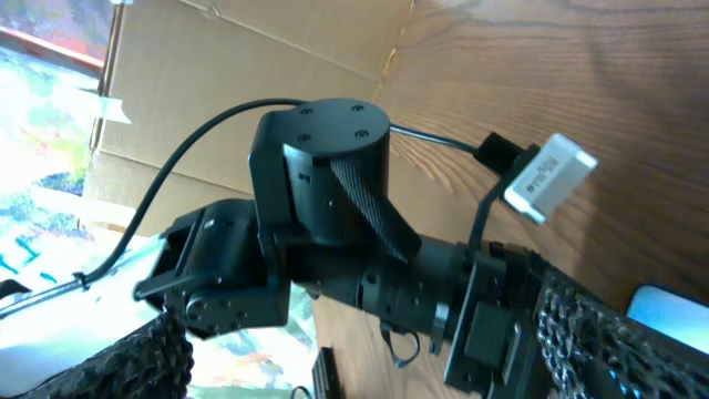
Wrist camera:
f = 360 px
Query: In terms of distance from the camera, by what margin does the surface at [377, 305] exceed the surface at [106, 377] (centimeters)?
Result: About 13.0 cm.
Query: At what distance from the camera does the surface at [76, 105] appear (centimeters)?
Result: About 81.2 cm.
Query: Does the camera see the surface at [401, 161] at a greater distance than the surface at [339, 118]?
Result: Yes.
